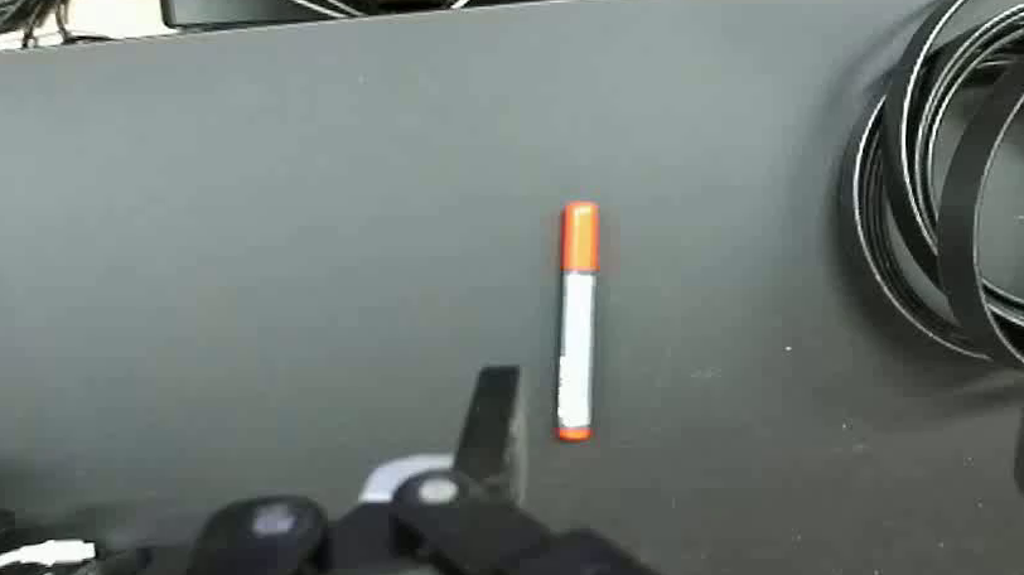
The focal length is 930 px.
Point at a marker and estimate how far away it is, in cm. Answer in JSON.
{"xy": [575, 373], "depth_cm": 50.3}
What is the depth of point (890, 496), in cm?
56.0
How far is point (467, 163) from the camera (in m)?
0.498
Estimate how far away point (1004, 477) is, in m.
0.573
